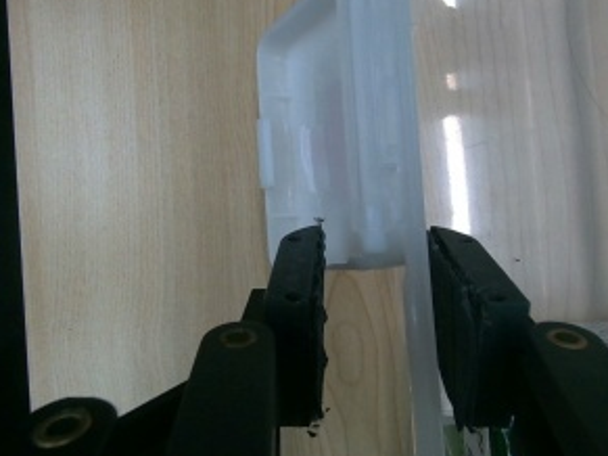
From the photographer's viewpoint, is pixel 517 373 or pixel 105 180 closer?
pixel 517 373

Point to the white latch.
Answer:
[314,132]

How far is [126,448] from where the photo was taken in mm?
62

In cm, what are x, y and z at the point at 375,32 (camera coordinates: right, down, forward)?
(1.3, -3.6, 8.3)

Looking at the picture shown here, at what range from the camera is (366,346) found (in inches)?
6.94

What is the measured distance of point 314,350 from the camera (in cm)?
7.8

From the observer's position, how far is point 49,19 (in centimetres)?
19.8

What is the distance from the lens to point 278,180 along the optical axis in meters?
0.168

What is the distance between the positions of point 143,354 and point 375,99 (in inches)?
5.98

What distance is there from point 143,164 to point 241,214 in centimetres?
4.6

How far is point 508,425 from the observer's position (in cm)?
7.6

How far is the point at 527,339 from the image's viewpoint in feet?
0.226

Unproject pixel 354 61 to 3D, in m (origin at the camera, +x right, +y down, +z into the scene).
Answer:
(0.009, -0.030, 0.083)

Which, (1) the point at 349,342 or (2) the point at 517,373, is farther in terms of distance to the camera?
(1) the point at 349,342

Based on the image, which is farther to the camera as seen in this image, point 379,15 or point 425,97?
point 425,97

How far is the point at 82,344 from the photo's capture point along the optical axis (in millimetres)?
190

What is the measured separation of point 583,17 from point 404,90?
14.0cm

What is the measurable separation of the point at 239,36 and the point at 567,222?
15.1cm
